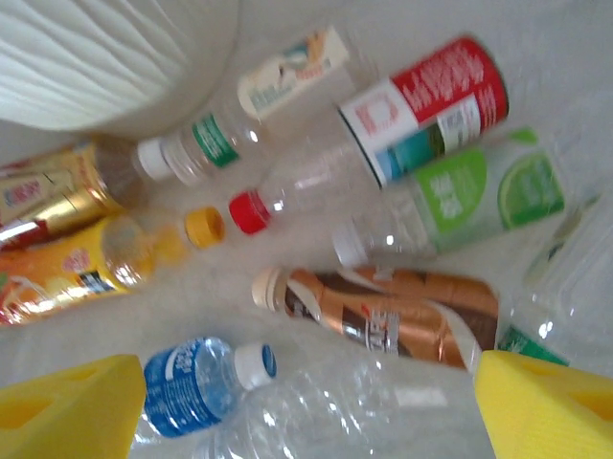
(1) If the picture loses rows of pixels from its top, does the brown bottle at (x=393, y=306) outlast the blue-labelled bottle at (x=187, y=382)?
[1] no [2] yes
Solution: [1] no
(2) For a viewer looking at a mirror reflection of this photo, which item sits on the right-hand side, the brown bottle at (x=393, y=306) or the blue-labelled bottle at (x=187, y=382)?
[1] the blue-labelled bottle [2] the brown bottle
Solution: [1] the blue-labelled bottle
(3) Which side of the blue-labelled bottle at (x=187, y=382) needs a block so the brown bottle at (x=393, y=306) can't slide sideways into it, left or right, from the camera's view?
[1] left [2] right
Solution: [2] right
